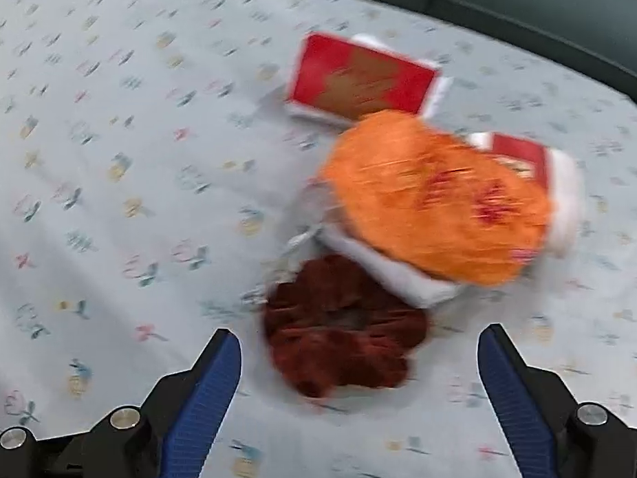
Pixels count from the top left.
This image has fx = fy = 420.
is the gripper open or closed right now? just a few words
it's open
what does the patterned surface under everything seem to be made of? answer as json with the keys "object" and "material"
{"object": "patterned surface", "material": "fabric"}
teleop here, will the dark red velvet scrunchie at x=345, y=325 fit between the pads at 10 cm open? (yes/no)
Yes.
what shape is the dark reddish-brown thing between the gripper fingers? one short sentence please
it's a bunched-up ring with a small hole in the middle.
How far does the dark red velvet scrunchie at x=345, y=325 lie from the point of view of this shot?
21.3 cm.
